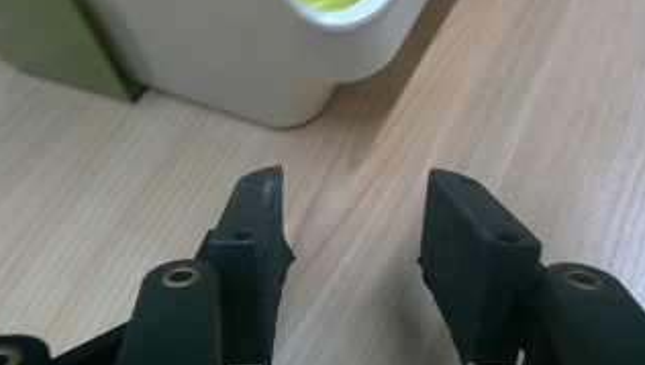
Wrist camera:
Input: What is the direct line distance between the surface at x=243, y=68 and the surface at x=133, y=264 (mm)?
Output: 82 millimeters.
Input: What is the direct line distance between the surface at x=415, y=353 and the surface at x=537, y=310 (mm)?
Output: 54 millimeters.
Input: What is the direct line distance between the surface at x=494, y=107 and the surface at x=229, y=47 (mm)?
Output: 89 millimeters.
